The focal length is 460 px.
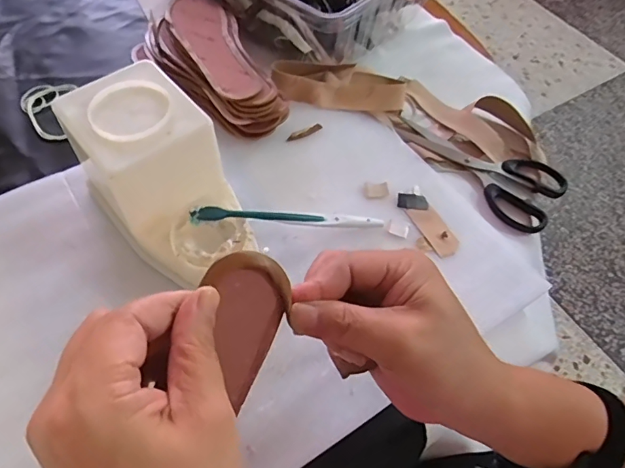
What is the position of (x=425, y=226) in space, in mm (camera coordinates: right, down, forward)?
(113, -8, 465)

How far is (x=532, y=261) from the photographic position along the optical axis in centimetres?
46.5

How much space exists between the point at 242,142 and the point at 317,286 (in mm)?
292

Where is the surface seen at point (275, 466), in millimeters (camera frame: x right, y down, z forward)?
(-27, 173, 341)

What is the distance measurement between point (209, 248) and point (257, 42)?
0.332 m

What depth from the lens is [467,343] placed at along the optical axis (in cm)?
25.1

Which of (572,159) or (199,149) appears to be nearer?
(199,149)

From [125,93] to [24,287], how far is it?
19.4 centimetres

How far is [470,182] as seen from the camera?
0.515 metres

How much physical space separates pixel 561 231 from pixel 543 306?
0.972 meters

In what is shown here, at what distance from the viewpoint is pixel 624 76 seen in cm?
165.1

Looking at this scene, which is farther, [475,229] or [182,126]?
[475,229]

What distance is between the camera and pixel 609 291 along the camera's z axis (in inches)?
48.32

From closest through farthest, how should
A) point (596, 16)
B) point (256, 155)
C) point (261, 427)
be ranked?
1. point (261, 427)
2. point (256, 155)
3. point (596, 16)

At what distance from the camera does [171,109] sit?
0.383 m

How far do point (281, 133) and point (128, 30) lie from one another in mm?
296

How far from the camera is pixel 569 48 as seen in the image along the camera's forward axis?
5.681 feet

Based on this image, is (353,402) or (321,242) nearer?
(353,402)

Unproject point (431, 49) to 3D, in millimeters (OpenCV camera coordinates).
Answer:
(171, -266, 665)

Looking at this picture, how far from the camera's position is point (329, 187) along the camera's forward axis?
478mm

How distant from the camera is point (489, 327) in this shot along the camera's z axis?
0.428 m

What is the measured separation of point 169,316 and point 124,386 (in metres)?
0.043

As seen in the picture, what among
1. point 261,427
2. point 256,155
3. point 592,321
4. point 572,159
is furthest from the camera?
point 572,159
